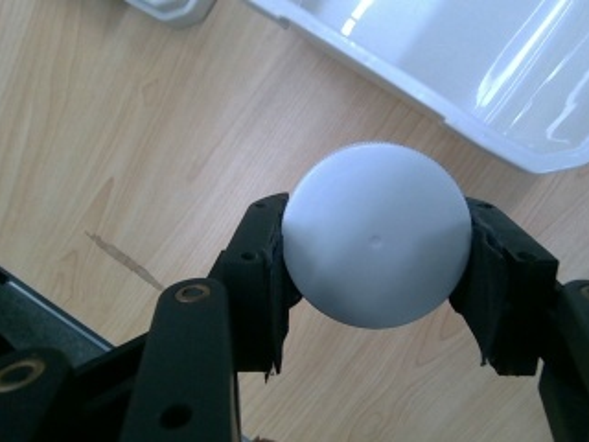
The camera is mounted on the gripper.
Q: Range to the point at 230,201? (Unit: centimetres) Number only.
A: 30.3
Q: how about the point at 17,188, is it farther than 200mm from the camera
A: Yes.
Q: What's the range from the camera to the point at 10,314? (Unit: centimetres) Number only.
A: 117.9
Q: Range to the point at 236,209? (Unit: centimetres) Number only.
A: 30.3
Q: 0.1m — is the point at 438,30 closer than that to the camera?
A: No.
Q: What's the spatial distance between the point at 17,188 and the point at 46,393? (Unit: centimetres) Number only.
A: 34.6
